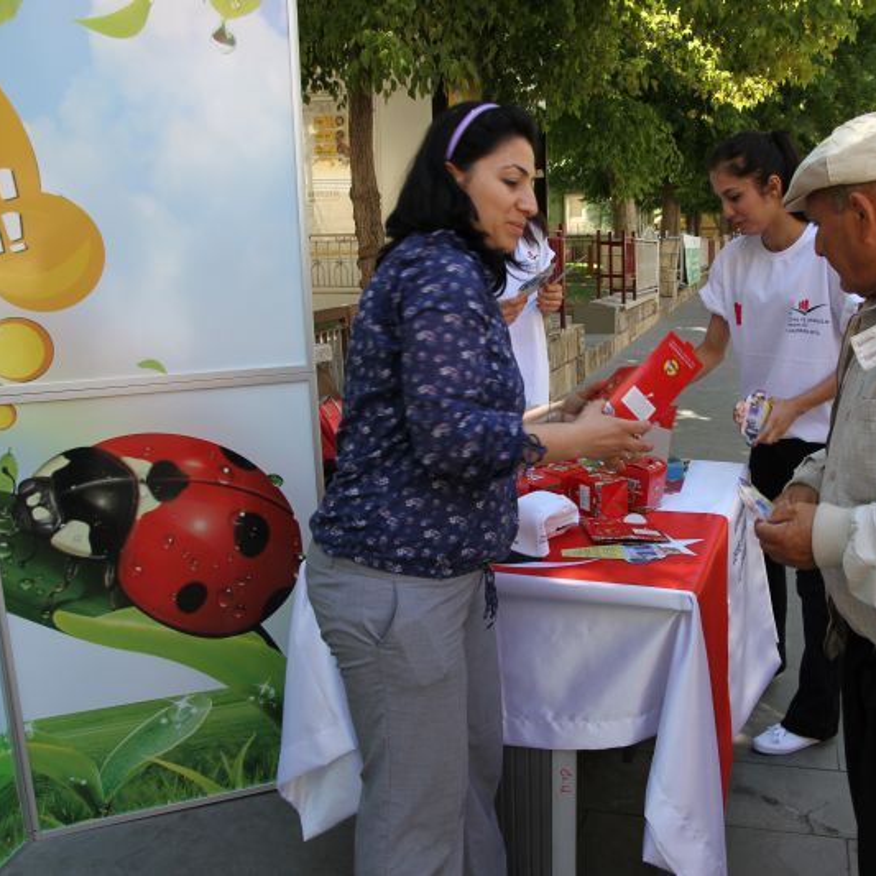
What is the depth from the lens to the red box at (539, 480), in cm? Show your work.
Edge pixels: (516, 483), (563, 478)
Real size across the line of sight ≈ 12.4 cm
Size in pixels = √((563 - 516)² + (483 - 478)²) = 47 px
Focal length ≈ 1010 px
Distance from the camera = focal length · real size / size in pixels = 1010 · 12.4 / 47 = 266.5 cm
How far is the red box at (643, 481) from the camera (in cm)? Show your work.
Edge pixels: (643, 457), (643, 512)
Real size across the line of sight ≈ 14.8 cm
Size in pixels = 512 - 457 = 55 px
Distance from the camera = focal length · real size / size in pixels = 1010 · 14.8 / 55 = 271.8 cm
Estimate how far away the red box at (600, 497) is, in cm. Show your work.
Edge pixels: (571, 493), (629, 493)
Real size across the line of sight ≈ 14.8 cm
Size in pixels = 629 - 571 = 58 px
Distance from the camera = focal length · real size / size in pixels = 1010 · 14.8 / 58 = 257.7 cm
